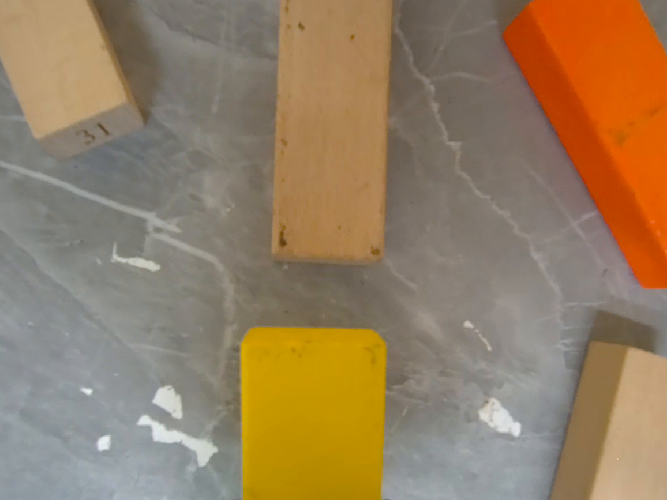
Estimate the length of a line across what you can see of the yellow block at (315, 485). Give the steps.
Actual size ≈ 2.9 cm
Edge pixels: (243, 485), (380, 485)
Apparent size = 380 − 243 = 137 px
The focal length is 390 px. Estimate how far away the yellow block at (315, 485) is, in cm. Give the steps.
Depth = focal length × actual size ÷ apparent size = 390 × 2.9 ÷ 137 = 8.3 cm
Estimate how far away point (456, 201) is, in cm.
11.9
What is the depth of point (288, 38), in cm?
10.0
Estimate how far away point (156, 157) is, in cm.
11.1
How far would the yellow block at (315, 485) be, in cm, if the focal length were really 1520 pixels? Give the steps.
Depth = focal length × actual size ÷ apparent size = 1520 × 2.9 ÷ 137 = 32.2 cm
